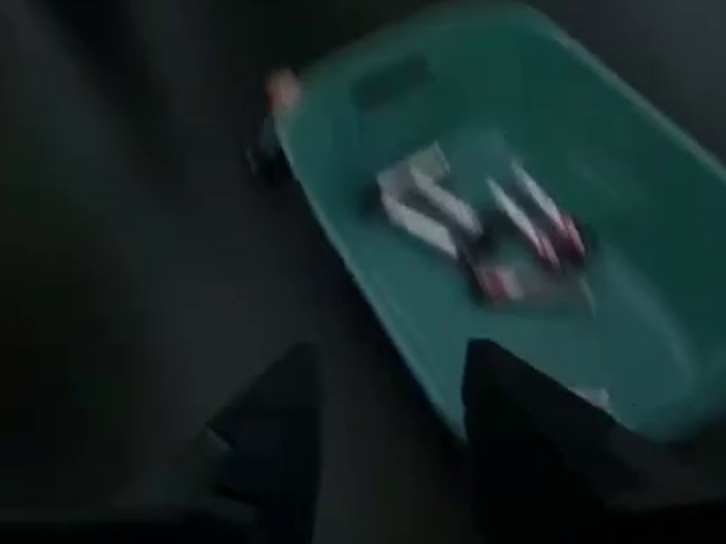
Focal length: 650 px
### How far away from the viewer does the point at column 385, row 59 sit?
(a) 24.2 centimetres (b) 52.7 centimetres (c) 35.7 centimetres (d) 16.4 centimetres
a

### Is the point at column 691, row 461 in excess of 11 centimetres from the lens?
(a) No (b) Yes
b

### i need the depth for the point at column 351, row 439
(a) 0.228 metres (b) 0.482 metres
a

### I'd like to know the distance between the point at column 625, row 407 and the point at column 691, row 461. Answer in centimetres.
2.6 centimetres.

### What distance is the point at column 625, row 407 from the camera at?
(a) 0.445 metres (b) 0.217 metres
b

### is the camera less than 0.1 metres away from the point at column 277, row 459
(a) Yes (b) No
a

